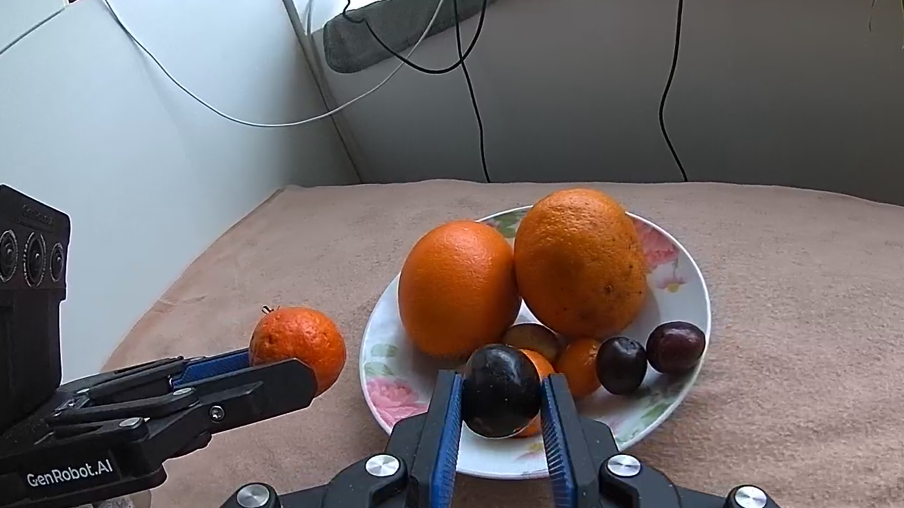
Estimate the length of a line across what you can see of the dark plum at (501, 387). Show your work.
True size: about 2.8 cm
Edge pixels: (501, 344), (501, 437)
Size in pixels = 437 - 344 = 93 px
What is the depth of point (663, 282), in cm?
21.0
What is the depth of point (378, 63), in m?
0.50
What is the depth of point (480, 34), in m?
0.42
